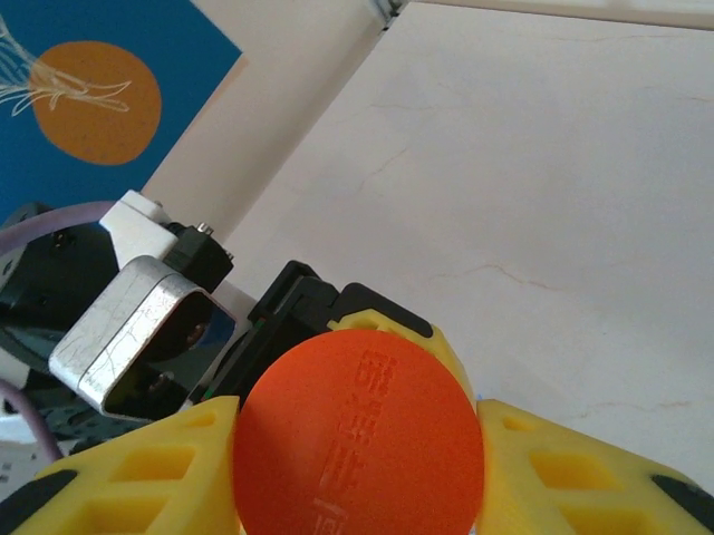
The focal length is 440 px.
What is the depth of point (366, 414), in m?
0.080
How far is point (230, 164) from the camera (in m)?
0.730
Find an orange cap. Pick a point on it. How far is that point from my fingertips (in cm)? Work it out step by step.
Where the fingertips would meet: at (361, 424), depth ≈ 9.4 cm
Orange cap: at (358, 440), depth ≈ 7.8 cm
Ahead = object depth − fingertip depth = 7.8 − 9.4 = -1.6 cm
Right of the fingertips ≈ -0.1 cm
Down from the fingertips ≈ -0.3 cm
Total distance = √(ahead² + right² + down²) = √((-1.6)² + (-0.1)² + (-0.3)²) = 1.6 cm
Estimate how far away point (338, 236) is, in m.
0.571
